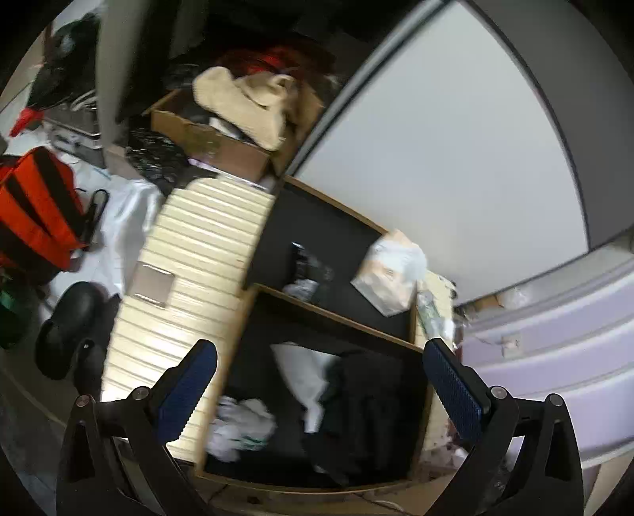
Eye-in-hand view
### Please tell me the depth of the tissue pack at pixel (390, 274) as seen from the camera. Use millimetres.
The distance from the camera to the tissue pack at pixel (390, 274) is 374mm.

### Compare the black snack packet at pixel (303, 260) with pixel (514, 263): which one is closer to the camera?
Of the black snack packet at pixel (303, 260) and pixel (514, 263), the one in front from the camera's view is the black snack packet at pixel (303, 260).

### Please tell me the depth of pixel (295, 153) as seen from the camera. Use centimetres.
Along the camera's viewing axis, pixel (295, 153) is 46.1cm out.

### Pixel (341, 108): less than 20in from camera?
yep

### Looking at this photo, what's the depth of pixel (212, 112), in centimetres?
The z-distance from the camera to pixel (212, 112) is 45.7cm.

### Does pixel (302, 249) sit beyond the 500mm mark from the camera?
nope

